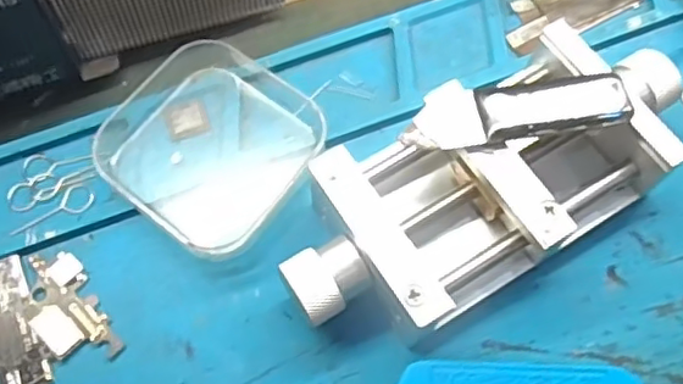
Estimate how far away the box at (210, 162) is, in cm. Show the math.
Opposite edges: (270, 70), (148, 218)
Physical size ≈ 6.5 cm
Size in the image = √((270 - 148)² + (218 - 70)²) = 192 px
Focal length ≈ 700 px
Depth = focal length × physical size / size in the image = 700 × 6.5 / 192 = 23.7 cm
